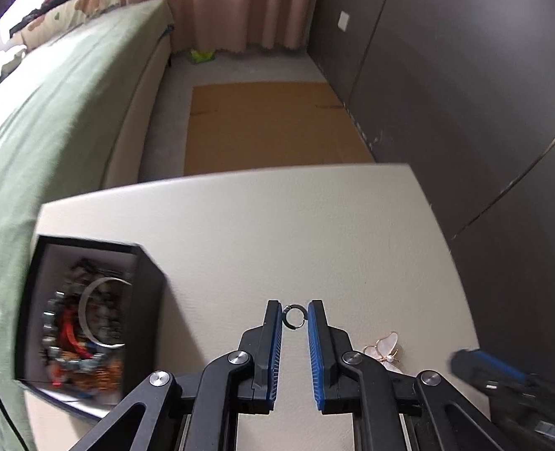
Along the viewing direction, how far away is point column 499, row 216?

Roughly 15.7 inches

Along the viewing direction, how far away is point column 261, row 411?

Roughly 2.5 inches

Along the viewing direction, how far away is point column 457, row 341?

Roughly 6.6 inches

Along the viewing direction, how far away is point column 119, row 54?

Roughly 17.7 inches

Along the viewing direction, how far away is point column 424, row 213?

Roughly 9.2 inches

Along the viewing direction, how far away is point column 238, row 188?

Roughly 9.1 inches

